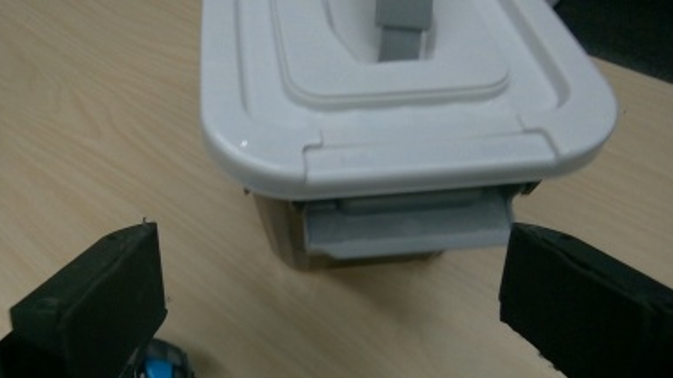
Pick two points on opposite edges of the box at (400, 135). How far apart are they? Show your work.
Physical span ≈ 15.2 cm
Endpoints: (204, 135), (610, 135)
Apparent span = 610 - 204 = 406 px
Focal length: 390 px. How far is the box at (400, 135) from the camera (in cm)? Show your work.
Depth = focal length × physical span / apparent span = 390 × 15.2 / 406 = 14.6 cm
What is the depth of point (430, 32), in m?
0.177
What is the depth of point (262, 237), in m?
0.271
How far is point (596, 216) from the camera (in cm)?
27.9
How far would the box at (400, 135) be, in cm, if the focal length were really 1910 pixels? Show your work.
Depth = focal length × physical span / apparent span = 1910 × 15.2 / 406 = 71.5 cm
